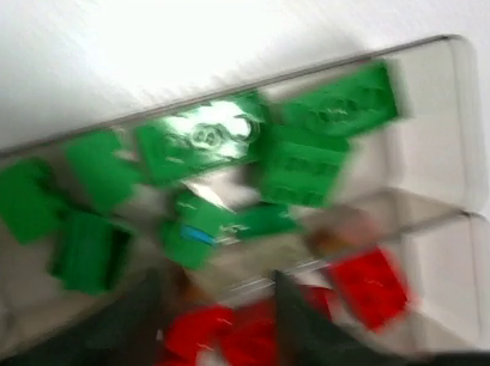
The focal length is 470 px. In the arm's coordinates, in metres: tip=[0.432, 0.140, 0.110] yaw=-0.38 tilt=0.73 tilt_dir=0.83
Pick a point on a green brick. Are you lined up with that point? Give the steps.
Green brick: pixel (32, 207)
Where the gripper would land, going straight down: (176, 232)
Offset right in the image ≈ -0.059 m
Offset up in the image ≈ 0.016 m
Image right, in the arm's axes = (cos(yaw), sin(yaw)) = (cos(-0.38), sin(-0.38)) = (0.929, -0.371)
Image up, in the arm's axes = (-sin(yaw), cos(yaw)) = (0.371, 0.929)
Move = offset right × image right + offset up × image up = -0.059 × (0.929, -0.371) + 0.016 × (0.371, 0.929) = (-0.049, 0.037) m
New position = tip + move = (0.432, 0.140) + (-0.049, 0.037) = (0.383, 0.177) m
Distance to move = √((-0.049)² + 0.037²) = 0.061 m
Lined up (within 0.02 m)? 0.061 ≥ 0.02, so no
